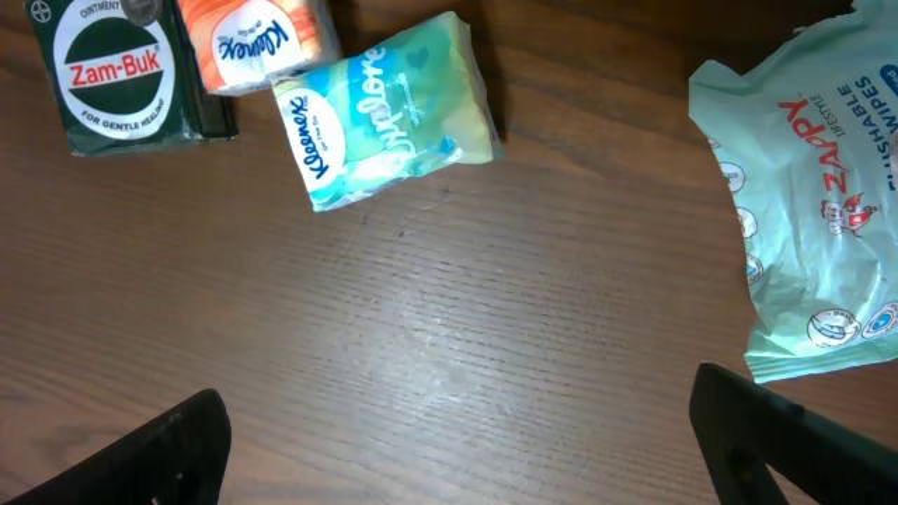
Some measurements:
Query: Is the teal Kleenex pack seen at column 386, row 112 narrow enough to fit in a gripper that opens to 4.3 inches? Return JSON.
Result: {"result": true}
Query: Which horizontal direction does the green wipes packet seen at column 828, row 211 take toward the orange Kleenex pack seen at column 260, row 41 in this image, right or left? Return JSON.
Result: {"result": "left"}
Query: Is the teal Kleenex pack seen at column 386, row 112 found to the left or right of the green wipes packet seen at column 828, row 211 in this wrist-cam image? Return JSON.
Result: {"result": "left"}
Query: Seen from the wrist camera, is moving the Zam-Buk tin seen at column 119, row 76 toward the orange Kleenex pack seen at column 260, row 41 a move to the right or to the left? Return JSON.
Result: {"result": "right"}
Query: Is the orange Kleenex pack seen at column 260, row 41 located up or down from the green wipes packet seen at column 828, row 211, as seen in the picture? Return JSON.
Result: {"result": "up"}
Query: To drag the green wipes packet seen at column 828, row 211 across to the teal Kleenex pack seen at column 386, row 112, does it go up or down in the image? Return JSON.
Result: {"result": "up"}
